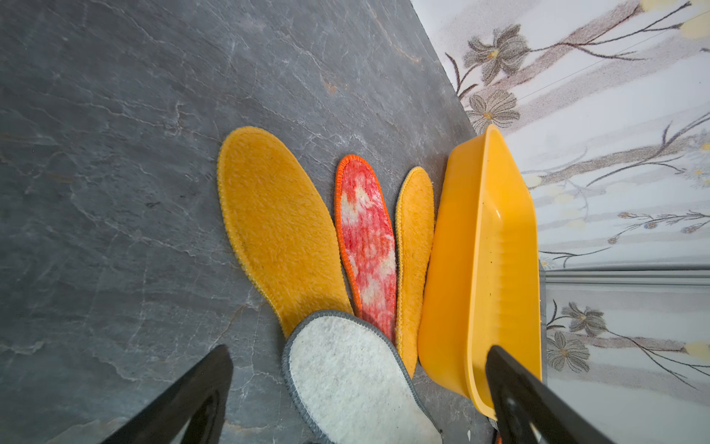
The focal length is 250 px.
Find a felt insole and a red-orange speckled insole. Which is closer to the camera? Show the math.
Felt insole: pixel (279, 227), depth: about 18.1 cm
Red-orange speckled insole: pixel (366, 236), depth: about 24.0 cm
Comparison: 18.1 < 24.0
Closer to the camera: felt insole
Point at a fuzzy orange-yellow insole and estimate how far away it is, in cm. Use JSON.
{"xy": [415, 202], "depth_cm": 30.7}
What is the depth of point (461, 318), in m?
0.245
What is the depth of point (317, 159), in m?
0.220
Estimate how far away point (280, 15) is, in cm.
21.3
